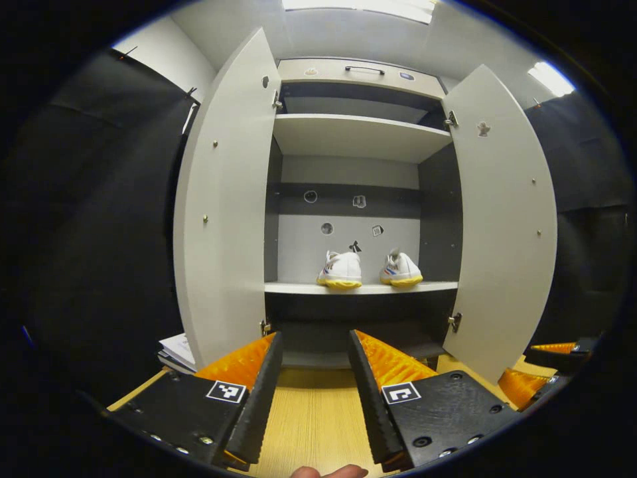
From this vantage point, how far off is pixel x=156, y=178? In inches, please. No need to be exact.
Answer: 25 inches
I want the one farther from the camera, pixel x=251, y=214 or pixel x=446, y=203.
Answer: pixel x=446, y=203
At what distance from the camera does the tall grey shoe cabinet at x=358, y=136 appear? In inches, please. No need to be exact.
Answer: 19 inches
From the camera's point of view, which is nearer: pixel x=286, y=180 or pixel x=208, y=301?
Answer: pixel x=208, y=301
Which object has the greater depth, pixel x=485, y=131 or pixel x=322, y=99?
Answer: pixel x=322, y=99
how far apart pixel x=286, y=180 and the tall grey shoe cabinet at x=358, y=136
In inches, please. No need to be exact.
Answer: 11 inches
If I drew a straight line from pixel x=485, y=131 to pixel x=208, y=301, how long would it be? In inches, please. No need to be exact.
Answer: 22 inches
